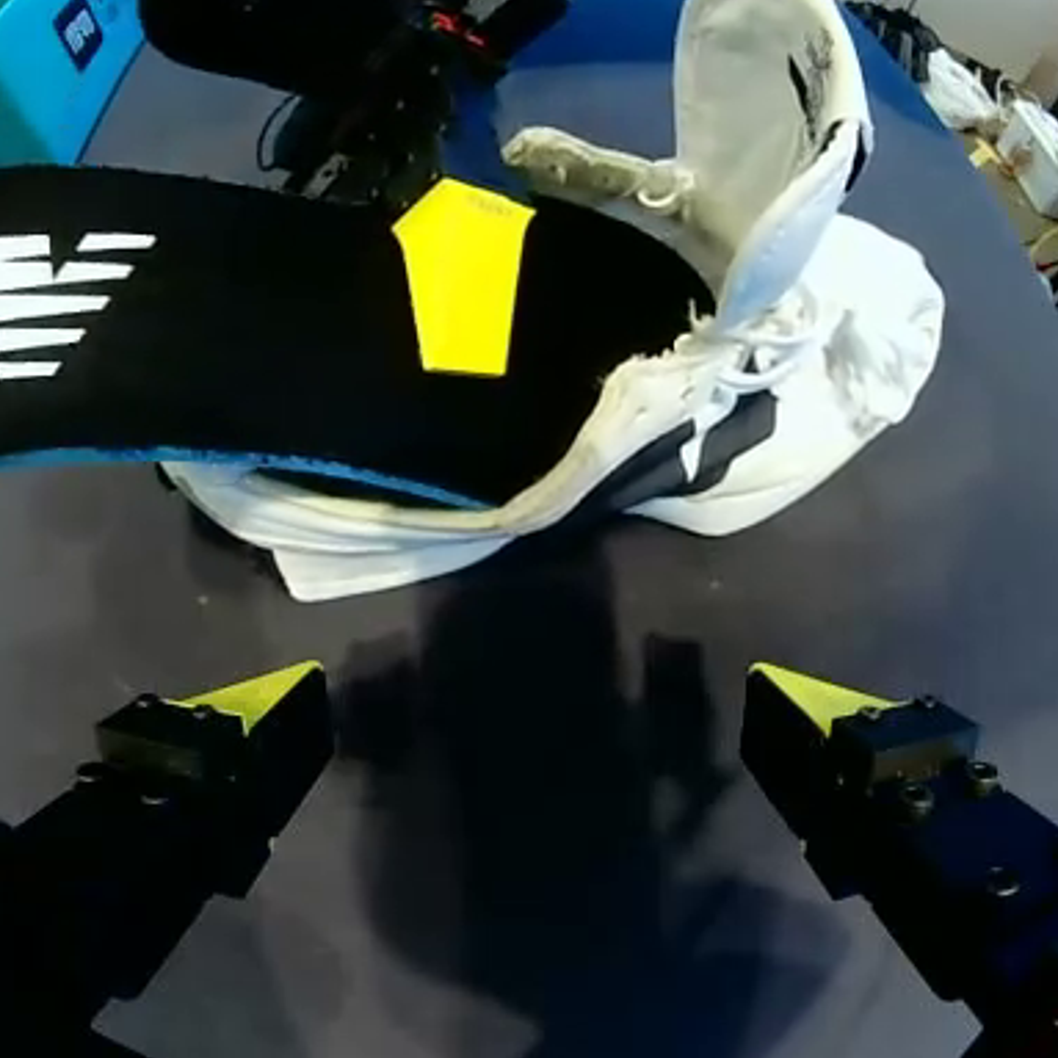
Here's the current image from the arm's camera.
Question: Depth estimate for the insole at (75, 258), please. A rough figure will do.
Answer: About 71 millimetres.

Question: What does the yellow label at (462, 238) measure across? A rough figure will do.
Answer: About 24 millimetres.

